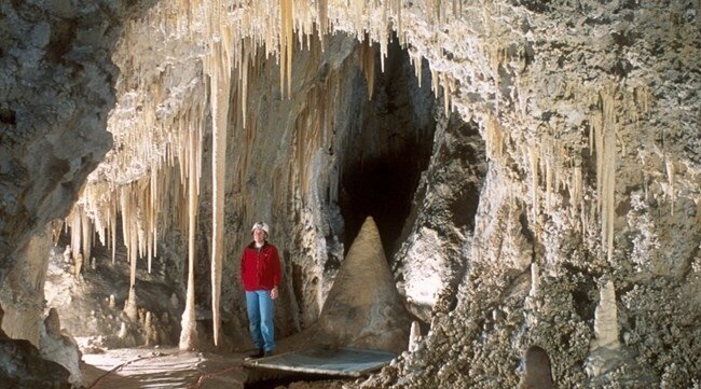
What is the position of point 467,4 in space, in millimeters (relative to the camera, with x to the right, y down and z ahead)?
(868, -1408, 6777)

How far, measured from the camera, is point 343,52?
11.4 m

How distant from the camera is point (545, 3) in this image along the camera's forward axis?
253 inches

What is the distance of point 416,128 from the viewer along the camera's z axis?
14.9 metres

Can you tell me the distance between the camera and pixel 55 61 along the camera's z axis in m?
4.62

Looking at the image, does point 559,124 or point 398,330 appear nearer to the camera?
point 559,124

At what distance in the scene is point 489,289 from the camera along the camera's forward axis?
746 cm

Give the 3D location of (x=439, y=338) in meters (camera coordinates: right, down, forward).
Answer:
(0.71, 1.15, 7.25)

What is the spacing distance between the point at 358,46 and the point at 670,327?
6.56 metres

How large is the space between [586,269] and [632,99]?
127 centimetres

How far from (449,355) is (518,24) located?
2548 mm

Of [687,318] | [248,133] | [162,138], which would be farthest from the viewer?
[248,133]

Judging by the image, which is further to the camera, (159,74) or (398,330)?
(398,330)

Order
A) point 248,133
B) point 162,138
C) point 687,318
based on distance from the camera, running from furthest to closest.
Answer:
1. point 248,133
2. point 162,138
3. point 687,318

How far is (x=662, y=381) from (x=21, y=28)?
14.5 feet

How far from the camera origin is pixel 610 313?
6.21m

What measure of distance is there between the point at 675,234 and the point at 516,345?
4.51 feet

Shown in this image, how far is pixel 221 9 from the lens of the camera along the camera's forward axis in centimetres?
730

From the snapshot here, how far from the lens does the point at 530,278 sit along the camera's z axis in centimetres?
708

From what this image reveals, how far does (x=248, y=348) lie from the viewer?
35.4ft

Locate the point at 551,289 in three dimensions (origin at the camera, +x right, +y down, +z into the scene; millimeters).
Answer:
(1479, 698, 6719)

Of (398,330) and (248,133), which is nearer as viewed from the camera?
(398,330)

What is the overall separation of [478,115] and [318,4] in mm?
1644
